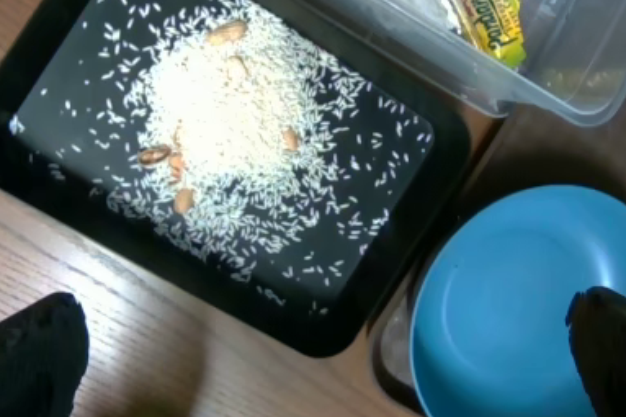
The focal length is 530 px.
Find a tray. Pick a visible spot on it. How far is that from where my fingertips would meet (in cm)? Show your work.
Where the fingertips would meet: pixel (318, 320), depth: about 9.5 cm
Tray: pixel (49, 130), depth: about 33.8 cm
Forward = object depth - fingertip depth = 33.8 - 9.5 = 24.3 cm
Right of the fingertips: about -17.4 cm
Down from the fingertips: about -3.5 cm
Distance = sqrt(forward^2 + right^2 + down^2) = sqrt(24.3^2 + (-17.4)^2 + (-3.5)^2) = 30.1 cm
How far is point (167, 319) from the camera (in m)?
0.36
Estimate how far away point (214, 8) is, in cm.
35.1
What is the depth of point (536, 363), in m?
0.41
